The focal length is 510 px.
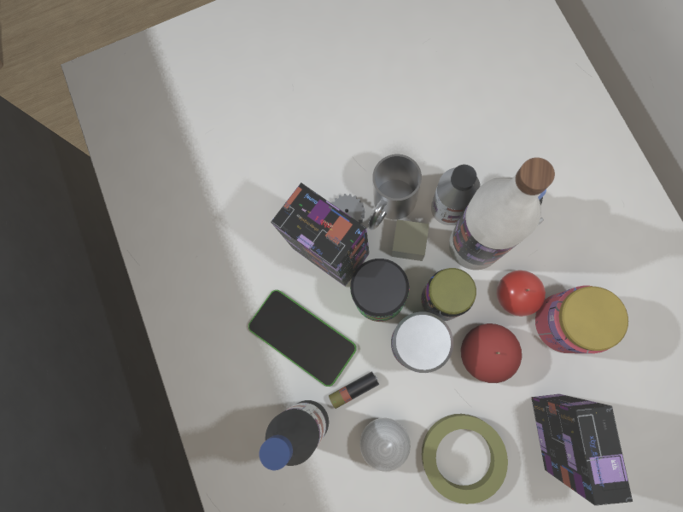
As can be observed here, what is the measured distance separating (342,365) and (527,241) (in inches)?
12.68

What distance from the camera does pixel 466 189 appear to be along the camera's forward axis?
62.9cm

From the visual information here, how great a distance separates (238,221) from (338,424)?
0.34 m

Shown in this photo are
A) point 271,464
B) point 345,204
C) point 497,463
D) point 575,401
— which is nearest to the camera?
point 271,464

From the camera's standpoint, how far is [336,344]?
724 mm

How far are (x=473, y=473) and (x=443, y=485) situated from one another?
2.00 inches

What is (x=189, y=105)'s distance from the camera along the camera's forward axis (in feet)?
2.70

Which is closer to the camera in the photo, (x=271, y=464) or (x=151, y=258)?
(x=271, y=464)

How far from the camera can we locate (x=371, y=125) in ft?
2.60

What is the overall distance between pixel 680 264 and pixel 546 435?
315 mm

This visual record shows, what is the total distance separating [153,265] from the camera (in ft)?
2.54

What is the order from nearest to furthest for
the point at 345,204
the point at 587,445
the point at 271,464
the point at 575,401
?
the point at 271,464, the point at 587,445, the point at 575,401, the point at 345,204

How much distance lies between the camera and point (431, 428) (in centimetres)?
68.9

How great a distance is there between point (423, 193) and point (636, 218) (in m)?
0.31

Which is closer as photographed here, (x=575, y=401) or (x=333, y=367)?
(x=575, y=401)

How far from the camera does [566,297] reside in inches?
24.75

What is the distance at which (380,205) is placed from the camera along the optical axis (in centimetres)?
67.8

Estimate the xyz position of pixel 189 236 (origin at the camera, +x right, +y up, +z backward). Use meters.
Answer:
(-0.233, 0.030, -0.779)

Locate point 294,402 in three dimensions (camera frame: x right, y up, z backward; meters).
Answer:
(-0.066, -0.208, -0.721)

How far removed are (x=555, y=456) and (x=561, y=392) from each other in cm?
10.0

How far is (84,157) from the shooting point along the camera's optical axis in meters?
1.12

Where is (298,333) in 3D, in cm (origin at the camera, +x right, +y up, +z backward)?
(-6.2, -11.1, -73.1)

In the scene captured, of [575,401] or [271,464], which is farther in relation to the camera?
[575,401]
